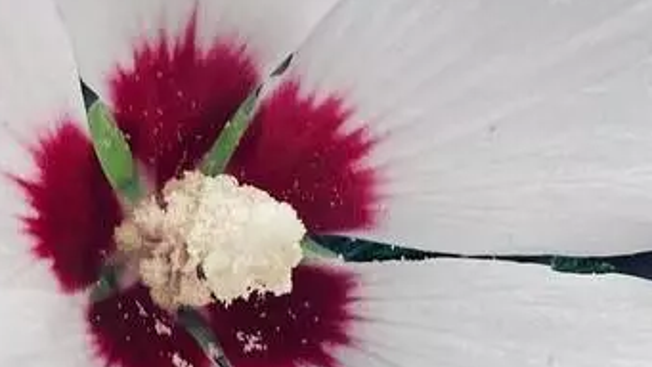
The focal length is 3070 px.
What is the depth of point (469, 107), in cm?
25.2
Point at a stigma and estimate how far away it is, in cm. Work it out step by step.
Pixel: (209, 241)
Edge pixels: (113, 245), (303, 239)
Apparent span = √((303 - 113)² + (245 - 239)²) = 190 px
Physical span ≈ 1.6 cm
Distance = focal length × physical span / apparent span = 3070 × 1.6 / 190 = 25.9 cm
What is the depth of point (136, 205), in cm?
25.9
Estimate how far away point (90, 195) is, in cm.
25.5
